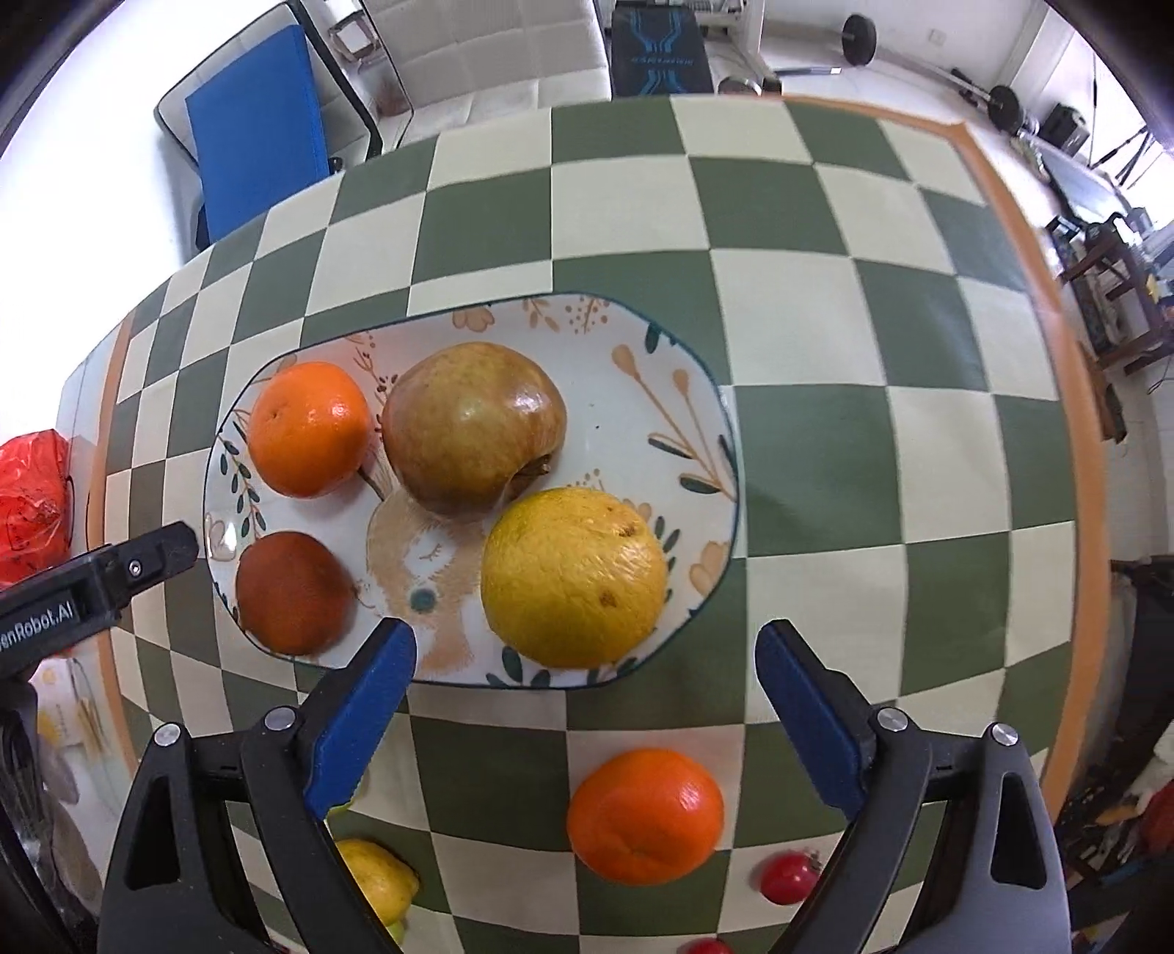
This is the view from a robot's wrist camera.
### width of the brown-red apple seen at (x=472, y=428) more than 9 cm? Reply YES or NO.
NO

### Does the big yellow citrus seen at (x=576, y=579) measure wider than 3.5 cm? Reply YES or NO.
YES

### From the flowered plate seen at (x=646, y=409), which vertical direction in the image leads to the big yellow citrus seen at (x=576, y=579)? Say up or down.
Down

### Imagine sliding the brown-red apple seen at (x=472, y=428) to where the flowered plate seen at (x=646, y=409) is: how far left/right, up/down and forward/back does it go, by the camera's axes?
Right by 6.0 cm, then up by 1.5 cm, then forward by 4.6 cm

